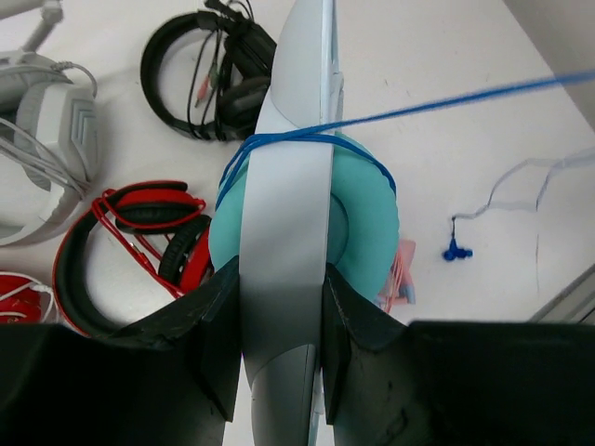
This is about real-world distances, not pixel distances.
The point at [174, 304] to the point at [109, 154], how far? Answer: approx. 41.6cm
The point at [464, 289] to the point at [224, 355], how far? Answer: approx. 47.2cm
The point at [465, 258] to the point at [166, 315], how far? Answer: approx. 50.2cm
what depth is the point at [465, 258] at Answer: approx. 51.1cm
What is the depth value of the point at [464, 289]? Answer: approx. 50.2cm
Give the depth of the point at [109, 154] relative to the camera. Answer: approx. 44.5cm
